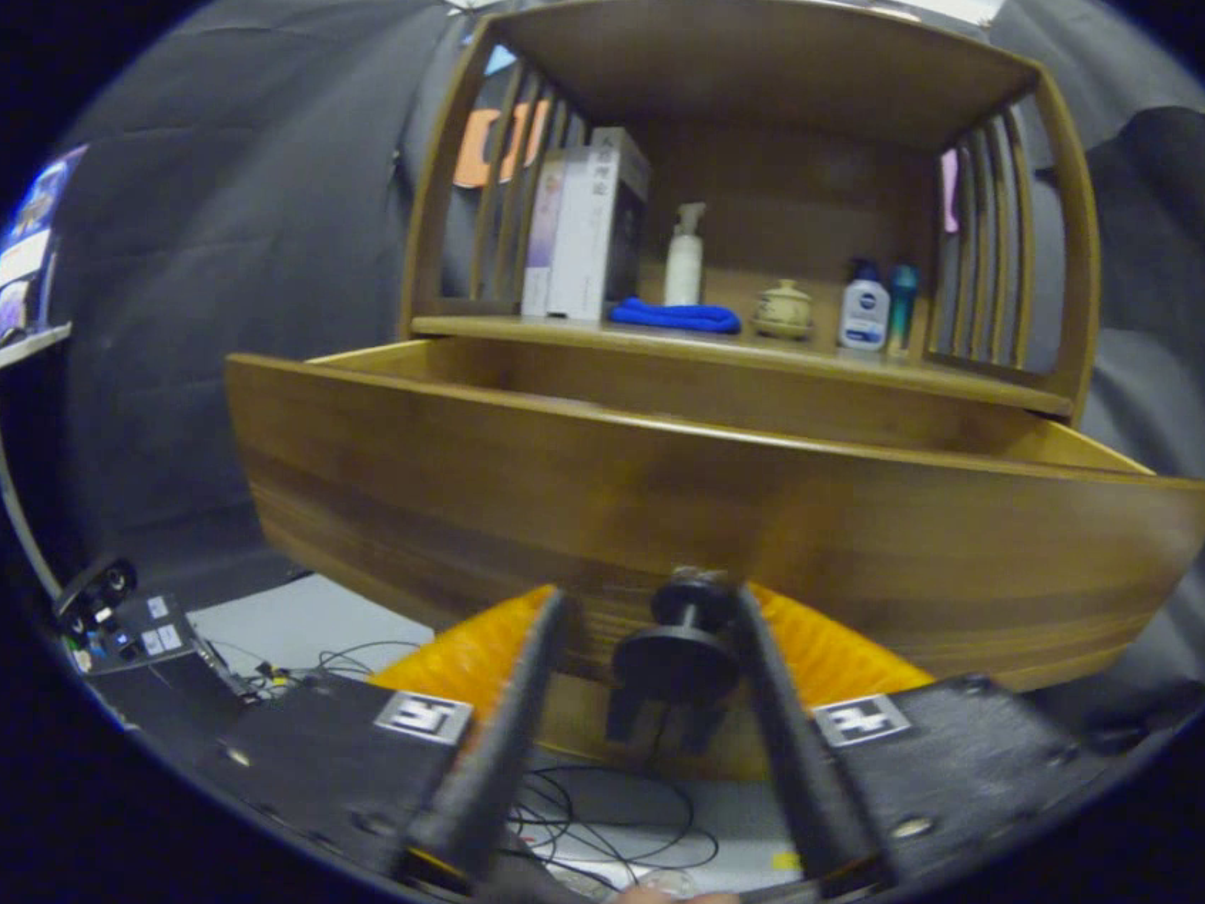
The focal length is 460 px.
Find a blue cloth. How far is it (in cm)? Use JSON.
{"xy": [682, 316], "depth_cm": 49.5}
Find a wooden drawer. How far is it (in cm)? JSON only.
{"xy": [473, 470], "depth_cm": 15.2}
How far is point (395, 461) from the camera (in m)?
0.157
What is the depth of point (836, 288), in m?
0.590
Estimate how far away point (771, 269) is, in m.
0.605
